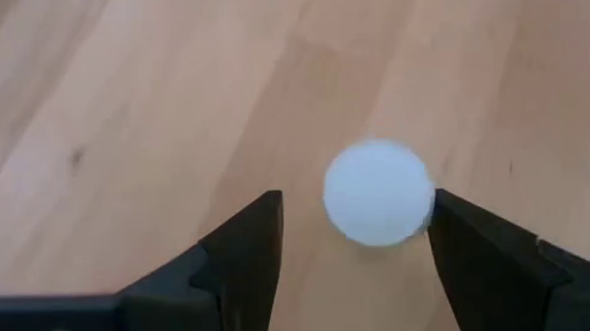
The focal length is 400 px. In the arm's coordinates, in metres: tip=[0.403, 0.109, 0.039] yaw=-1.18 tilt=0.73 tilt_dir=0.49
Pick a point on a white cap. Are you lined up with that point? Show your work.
White cap: pixel (378, 192)
Spot straight below the gripper: (361, 211)
Offset right in the picture ~ 0.003 m
Offset up in the picture ~ 0.000 m
Picture right, in the arm's axes = (cos(yaw), sin(yaw)) = (cos(-1.18), sin(-1.18)) = (0.381, -0.925)
Picture up, in the arm's axes = (-sin(yaw), cos(yaw)) = (0.925, 0.381)
Move = offset right * picture right + offset up * picture up = 0.003 * (0.381, -0.925) + 0.000 * (0.925, 0.381) = (0.001, -0.003) m
Goal = tip + move = (0.403, 0.109) + (0.001, -0.003) = (0.404, 0.106) m
Length of the move = sqrt(0.001**2 + (-0.003)**2) = 0.003 m
Lined up (within 0.02 m)? 0.003 < 0.02, so yes
